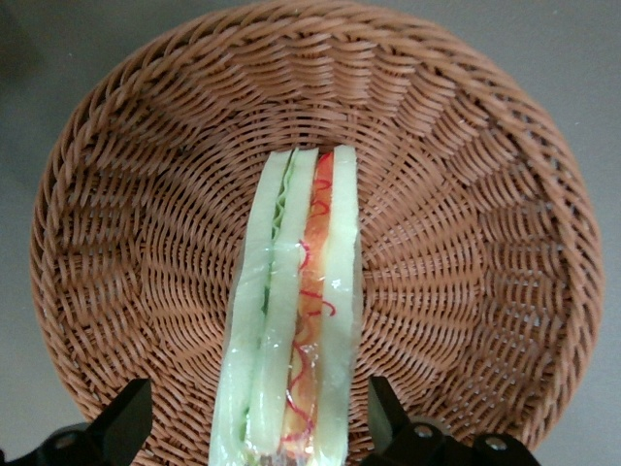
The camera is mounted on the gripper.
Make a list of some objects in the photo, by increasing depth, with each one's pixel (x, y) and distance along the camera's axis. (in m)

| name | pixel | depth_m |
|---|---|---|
| wrapped sandwich | [293, 316] | 0.146 |
| brown wicker basket | [483, 275] | 0.226 |

